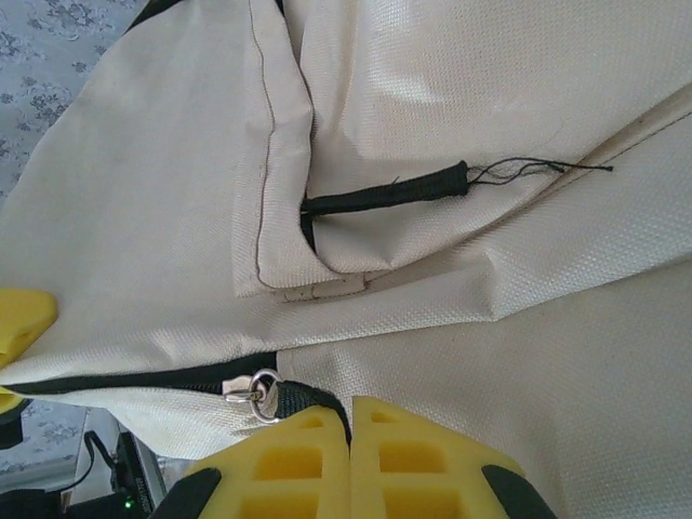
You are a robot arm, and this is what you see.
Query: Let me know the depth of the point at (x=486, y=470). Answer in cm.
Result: 6.1 centimeters
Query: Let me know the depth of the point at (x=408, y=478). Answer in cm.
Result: 6.0 centimeters
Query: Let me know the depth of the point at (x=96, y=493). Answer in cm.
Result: 43.6 centimeters
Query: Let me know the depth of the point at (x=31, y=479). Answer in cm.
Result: 63.4 centimeters
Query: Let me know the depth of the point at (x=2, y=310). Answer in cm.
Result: 17.1 centimeters
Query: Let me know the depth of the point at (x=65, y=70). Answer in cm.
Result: 49.1 centimeters
